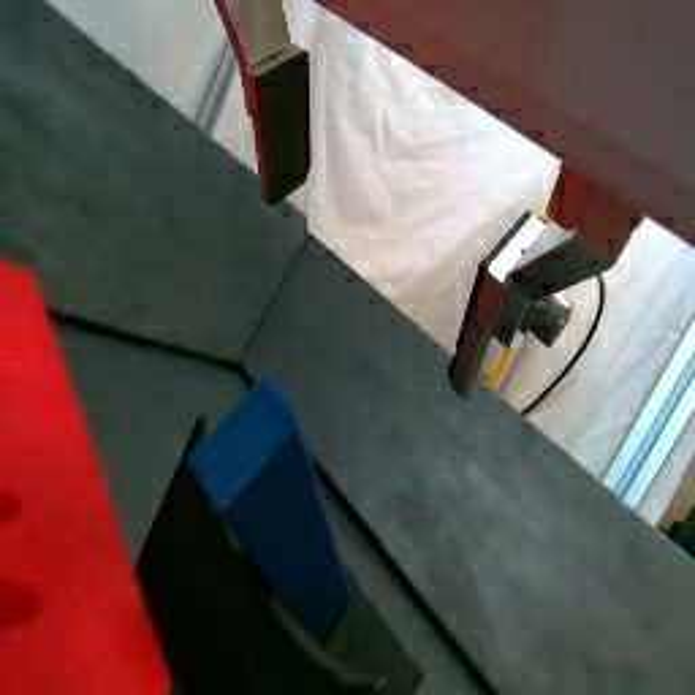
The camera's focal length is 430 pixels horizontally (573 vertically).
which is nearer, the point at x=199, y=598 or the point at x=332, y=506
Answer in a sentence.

It's the point at x=199, y=598.

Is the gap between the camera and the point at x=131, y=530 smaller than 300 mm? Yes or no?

Yes.

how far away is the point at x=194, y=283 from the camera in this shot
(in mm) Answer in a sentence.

It's roughly 465 mm from the lens.

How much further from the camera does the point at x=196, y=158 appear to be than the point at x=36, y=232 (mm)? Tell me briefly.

By about 150 mm.

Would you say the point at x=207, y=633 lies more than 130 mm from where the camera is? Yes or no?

Yes.

